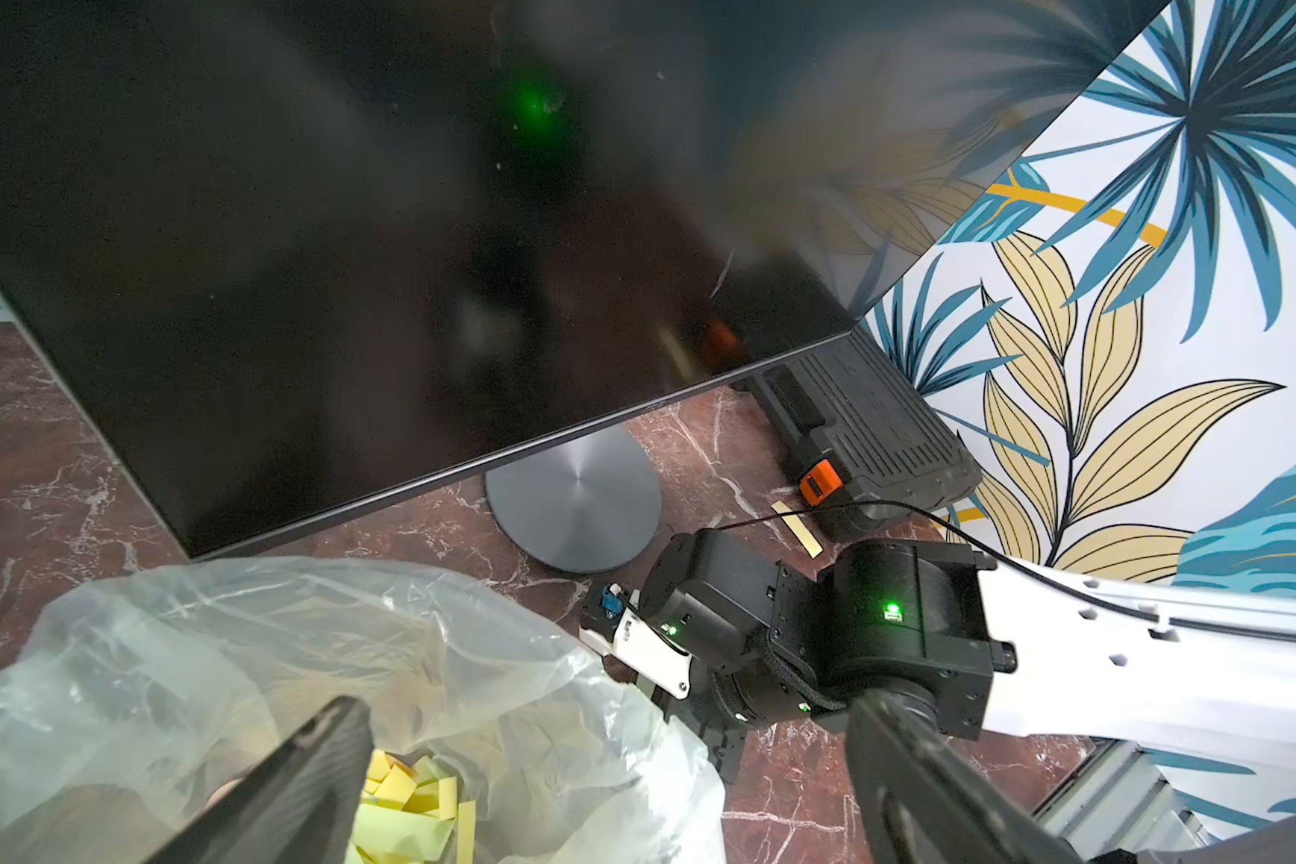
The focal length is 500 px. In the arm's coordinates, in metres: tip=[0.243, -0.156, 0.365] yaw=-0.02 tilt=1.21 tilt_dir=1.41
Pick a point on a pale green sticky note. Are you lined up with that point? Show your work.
Pale green sticky note: at (407, 834)
Going straight down, the gripper lands at: (439, 836)
Error right in the image ≈ -0.017 m
Error up in the image ≈ 0.001 m
Image right, in the arm's axes = (cos(yaw), sin(yaw)) = (cos(-0.02), sin(-0.02)) = (1.000, -0.020)
Image up, in the arm's axes = (-sin(yaw), cos(yaw)) = (0.020, 1.000)
Move = error right * image right + error up * image up = -0.017 * (1.000, -0.020) + 0.001 * (0.020, 1.000) = (-0.017, 0.001) m
Target = tip + move = (0.243, -0.156) + (-0.017, 0.001) = (0.226, -0.155) m
Distance to move = sqrt((-0.017)^2 + 0.001^2) = 0.017 m
Lined up (within 0.02 m)? 0.017 < 0.02, so yes
